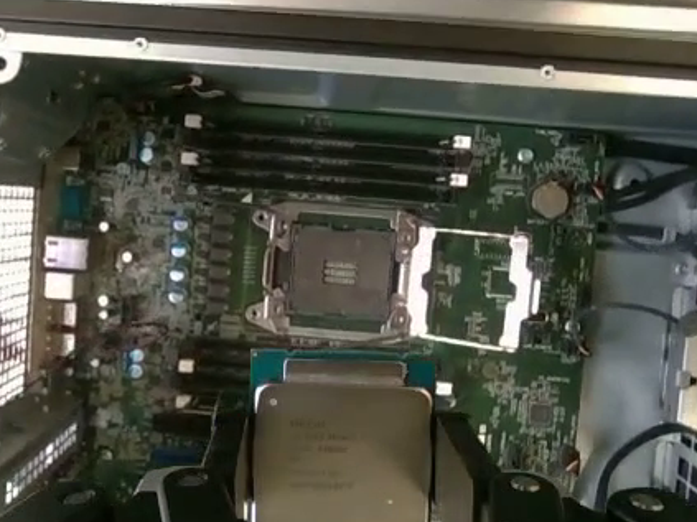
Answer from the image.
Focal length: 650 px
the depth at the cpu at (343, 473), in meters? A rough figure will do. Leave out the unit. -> 0.16
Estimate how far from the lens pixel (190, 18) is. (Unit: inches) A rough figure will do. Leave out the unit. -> 8
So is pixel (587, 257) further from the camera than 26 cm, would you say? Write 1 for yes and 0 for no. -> 1
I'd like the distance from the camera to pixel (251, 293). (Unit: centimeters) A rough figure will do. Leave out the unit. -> 37
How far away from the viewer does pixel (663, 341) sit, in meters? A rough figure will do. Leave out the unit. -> 0.40
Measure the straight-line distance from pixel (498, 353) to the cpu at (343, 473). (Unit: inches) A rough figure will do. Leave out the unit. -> 9
